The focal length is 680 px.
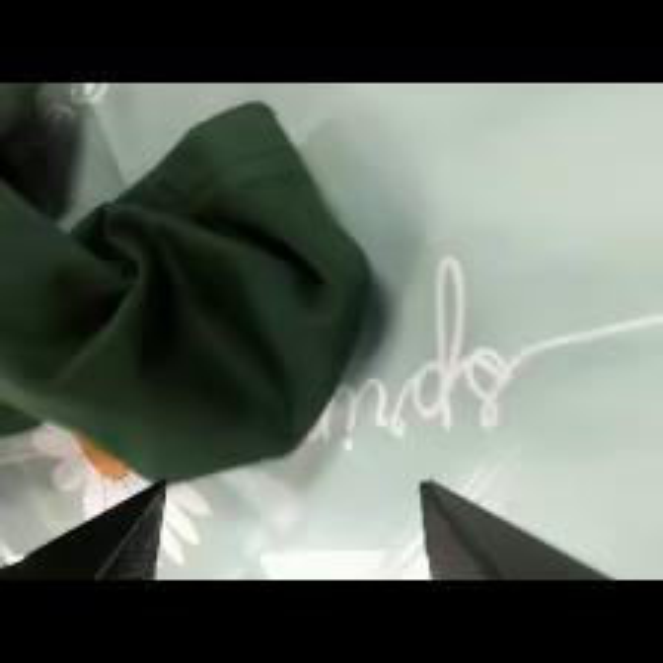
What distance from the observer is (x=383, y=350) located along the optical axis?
20.5 cm

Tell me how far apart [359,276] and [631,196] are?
0.233 ft

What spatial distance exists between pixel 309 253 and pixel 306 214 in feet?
0.039

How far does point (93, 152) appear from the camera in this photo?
0.247 meters

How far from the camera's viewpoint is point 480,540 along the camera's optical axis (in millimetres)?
153

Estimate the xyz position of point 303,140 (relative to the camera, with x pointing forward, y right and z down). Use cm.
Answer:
(19.3, 0.4, -6.5)

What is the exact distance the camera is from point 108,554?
14.7cm

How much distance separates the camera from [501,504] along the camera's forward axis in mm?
201

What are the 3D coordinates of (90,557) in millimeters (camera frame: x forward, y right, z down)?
(141, -41, 39)

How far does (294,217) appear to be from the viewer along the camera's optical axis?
19.2 cm

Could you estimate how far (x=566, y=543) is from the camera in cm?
19.2

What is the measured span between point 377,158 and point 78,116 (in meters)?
0.122

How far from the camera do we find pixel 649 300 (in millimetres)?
157

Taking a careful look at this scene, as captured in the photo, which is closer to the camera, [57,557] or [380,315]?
[57,557]

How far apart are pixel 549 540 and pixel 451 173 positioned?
0.349ft

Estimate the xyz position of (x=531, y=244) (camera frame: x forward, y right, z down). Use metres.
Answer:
(0.168, 0.060, -0.031)

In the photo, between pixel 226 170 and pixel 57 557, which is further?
pixel 226 170

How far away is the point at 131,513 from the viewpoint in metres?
0.167

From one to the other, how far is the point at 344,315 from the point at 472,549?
0.237 feet
